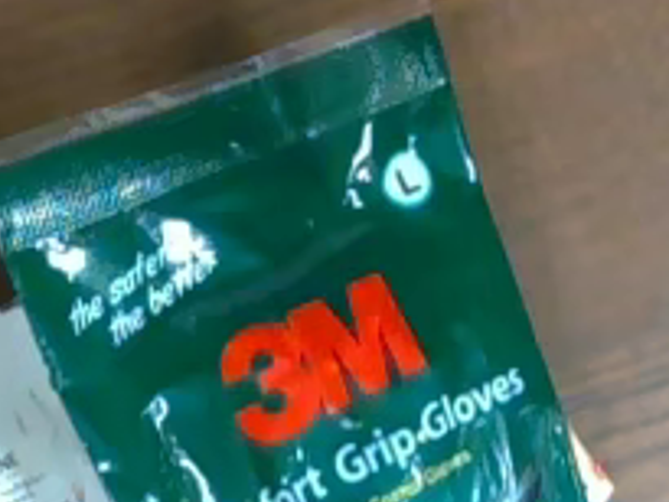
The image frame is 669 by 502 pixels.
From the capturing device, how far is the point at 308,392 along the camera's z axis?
0.273m

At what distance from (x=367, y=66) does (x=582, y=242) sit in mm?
113

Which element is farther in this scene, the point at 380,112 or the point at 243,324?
the point at 380,112

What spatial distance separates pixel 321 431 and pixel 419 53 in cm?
10.9

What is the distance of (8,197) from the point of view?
23.9 centimetres

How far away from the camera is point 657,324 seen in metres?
0.370

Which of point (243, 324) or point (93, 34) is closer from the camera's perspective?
point (243, 324)

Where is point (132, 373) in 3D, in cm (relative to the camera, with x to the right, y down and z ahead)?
(-4.9, 3.0, 25.2)

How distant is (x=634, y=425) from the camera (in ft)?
1.192

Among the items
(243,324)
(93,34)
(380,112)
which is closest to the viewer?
(243,324)

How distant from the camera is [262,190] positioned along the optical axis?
27.5 centimetres

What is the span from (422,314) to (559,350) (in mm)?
85

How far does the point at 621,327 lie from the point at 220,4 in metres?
0.170

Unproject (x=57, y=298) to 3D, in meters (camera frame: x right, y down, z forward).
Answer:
(-0.066, 0.011, 0.245)

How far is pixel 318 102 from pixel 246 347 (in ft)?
0.225

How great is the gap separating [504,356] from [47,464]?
0.430ft

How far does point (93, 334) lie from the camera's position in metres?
0.249

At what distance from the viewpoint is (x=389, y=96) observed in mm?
298

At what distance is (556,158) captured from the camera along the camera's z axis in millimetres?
369

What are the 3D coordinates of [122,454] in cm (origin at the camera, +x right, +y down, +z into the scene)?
(-5.1, 4.9, 24.9)

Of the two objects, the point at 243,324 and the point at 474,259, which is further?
the point at 474,259

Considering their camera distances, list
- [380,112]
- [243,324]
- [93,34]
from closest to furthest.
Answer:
1. [243,324]
2. [380,112]
3. [93,34]

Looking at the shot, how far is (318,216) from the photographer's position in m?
0.283
